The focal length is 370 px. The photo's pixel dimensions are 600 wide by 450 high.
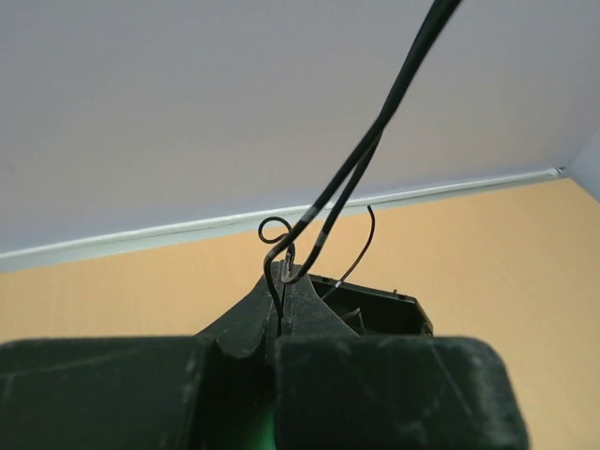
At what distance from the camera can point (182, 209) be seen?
1.727 feet

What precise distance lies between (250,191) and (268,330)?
473 mm

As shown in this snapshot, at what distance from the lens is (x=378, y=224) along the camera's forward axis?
59.6 cm

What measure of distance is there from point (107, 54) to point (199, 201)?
0.732 ft

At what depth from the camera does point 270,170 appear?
52.4 centimetres

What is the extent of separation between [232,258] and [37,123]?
0.888 feet

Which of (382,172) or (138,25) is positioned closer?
(138,25)

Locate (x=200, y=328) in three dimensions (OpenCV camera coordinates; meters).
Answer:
(-0.124, 0.119, 0.442)

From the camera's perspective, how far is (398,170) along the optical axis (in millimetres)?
611

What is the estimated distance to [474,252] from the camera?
1.907ft

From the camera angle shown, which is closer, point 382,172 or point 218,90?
point 218,90

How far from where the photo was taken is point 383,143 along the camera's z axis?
1.816ft

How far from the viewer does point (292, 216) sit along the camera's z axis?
59.0 centimetres

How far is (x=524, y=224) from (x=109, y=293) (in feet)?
2.182

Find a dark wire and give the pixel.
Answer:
[349, 187]

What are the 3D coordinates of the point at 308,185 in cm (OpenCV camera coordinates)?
(1.0, -7.0, 57.1)

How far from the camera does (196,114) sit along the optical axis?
421 millimetres

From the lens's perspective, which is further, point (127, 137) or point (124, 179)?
point (124, 179)
